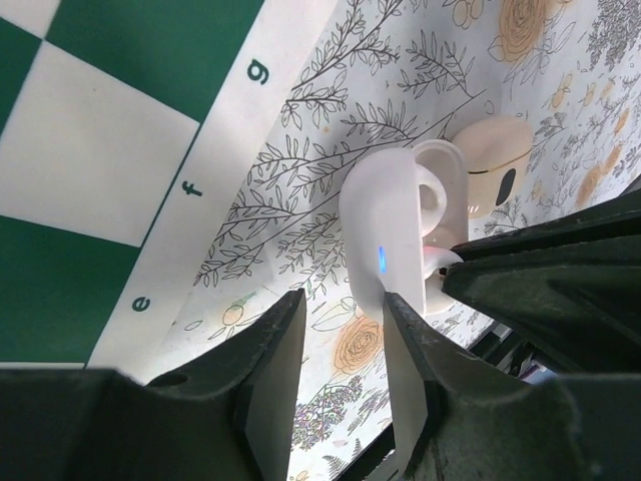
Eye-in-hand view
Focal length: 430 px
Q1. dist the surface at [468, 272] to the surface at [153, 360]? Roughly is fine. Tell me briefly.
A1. 108 millimeters or so.

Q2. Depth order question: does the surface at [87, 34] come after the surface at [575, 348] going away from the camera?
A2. no

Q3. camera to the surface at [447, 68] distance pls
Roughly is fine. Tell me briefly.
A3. Somewhere near 169 millimeters.

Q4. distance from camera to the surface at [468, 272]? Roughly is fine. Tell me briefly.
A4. It's roughly 146 millimeters from the lens.

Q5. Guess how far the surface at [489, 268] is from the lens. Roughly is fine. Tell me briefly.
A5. Roughly 143 millimeters from the viewpoint.

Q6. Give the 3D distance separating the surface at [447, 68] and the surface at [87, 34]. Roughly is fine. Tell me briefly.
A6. Around 128 millimeters, point to point.

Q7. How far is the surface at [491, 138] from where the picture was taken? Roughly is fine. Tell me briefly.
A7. Roughly 181 millimeters from the viewpoint.

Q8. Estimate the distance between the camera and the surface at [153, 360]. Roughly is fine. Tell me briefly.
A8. The camera is 140 millimeters from the surface at [153, 360].

